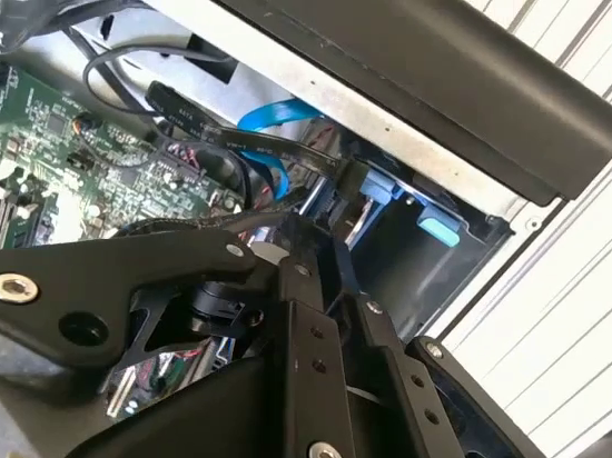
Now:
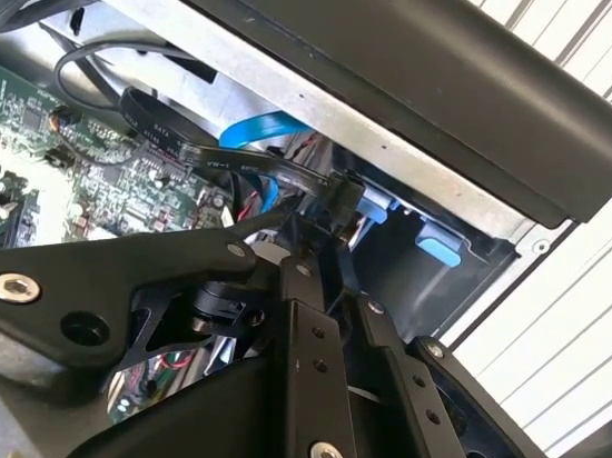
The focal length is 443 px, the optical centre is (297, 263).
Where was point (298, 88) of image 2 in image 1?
[310, 75]
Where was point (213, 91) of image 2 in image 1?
[229, 91]
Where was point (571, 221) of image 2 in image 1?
[560, 199]
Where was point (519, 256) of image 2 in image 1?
[513, 233]
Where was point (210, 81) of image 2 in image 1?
[227, 82]
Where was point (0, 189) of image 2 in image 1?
[23, 191]
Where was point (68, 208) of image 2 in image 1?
[86, 209]
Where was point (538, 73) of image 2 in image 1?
[525, 63]
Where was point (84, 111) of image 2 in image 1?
[104, 117]
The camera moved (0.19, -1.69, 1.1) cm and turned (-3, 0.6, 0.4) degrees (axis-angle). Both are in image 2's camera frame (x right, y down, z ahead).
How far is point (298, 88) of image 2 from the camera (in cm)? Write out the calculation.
Match in image 1: (310, 75)
Lens distortion: small
With the camera's turn undone = (310, 75) rotated by (3, -0.6, -0.4) degrees = (304, 47)
Shift in y = 47 - 88 = -41 px
Pixels from centre = 47 - 263 = -216 px
Depth = (focal length · move down - pixels from centre · move ahead) / shift = (443 · (-1.69) - (-216) · 1.1) / (-41) = (-748.67 - (-237.6)) / (-41) = -511.07 / (-41) = 12.5 cm
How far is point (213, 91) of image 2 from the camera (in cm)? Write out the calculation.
Match in image 1: (229, 91)
Lens distortion: small
With the camera's turn undone = (229, 91) rotated by (3, -0.6, -0.4) degrees = (221, 64)
Shift in y = 64 - 91 = -27 px
Pixels from centre = 64 - 263 = -199 px
Depth = (focal length · move down - pixels from centre · move ahead) / shift = (443 · (-1.69) - (-199) · 1.1) / (-27) = (-748.67 - (-218.9)) / (-27) = -529.77 / (-27) = 19.6 cm
